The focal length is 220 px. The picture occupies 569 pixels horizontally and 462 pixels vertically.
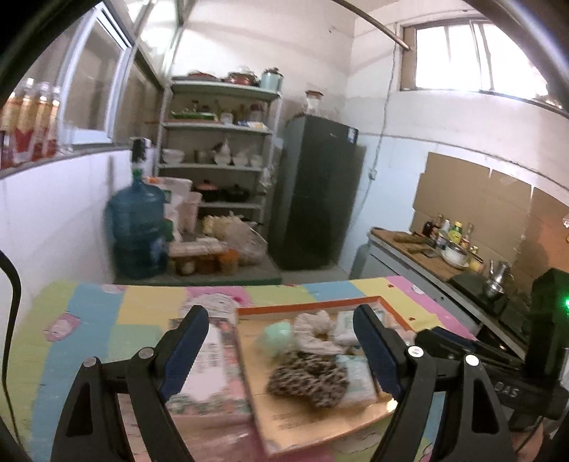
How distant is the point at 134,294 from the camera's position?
341 mm

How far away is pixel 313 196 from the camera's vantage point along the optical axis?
193.0 cm

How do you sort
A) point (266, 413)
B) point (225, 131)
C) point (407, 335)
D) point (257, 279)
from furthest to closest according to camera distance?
point (225, 131) > point (257, 279) > point (407, 335) > point (266, 413)

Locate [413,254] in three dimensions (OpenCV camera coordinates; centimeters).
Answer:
(67.2, 3.7, 97.9)

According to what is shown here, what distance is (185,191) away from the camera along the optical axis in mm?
1150

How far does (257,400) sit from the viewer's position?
216 millimetres

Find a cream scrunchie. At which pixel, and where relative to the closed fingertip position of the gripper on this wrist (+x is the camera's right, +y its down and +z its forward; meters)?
(317, 332), offset (0.054, 0.099, 0.193)

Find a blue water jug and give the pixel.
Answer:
[137, 227]

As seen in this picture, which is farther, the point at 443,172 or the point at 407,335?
the point at 443,172

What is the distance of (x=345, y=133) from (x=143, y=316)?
1.97m

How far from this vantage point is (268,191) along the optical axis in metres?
2.19

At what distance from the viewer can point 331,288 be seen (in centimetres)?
48.7

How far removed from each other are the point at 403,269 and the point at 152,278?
1.23 m

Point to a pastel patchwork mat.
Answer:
(82, 320)

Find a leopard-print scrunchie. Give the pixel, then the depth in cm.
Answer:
(308, 380), 21.8 cm

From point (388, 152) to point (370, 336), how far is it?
2.04 meters

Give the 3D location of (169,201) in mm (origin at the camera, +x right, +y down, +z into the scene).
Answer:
(-647, -266, 1110)

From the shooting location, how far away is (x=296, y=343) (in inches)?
11.18

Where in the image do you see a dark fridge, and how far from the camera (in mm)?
(317, 192), 1924 mm

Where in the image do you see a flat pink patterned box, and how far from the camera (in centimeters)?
(210,370), 19.1 centimeters

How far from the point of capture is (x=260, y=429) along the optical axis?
0.516ft

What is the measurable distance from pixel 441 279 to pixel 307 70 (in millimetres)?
2386

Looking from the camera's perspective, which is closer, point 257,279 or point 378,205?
point 257,279
